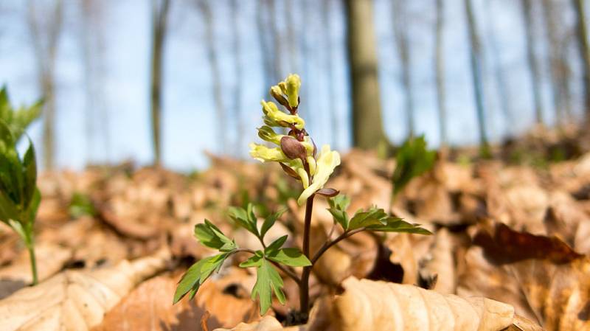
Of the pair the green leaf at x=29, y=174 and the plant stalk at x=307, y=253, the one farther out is the green leaf.
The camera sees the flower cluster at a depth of 27 cm.
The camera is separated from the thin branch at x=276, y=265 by 29 cm.
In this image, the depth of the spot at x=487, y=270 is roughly 35 cm.
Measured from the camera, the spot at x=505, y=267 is 35 cm away.
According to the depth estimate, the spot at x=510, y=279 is 35 cm from the camera.
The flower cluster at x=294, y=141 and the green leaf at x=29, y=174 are 19 cm apart.
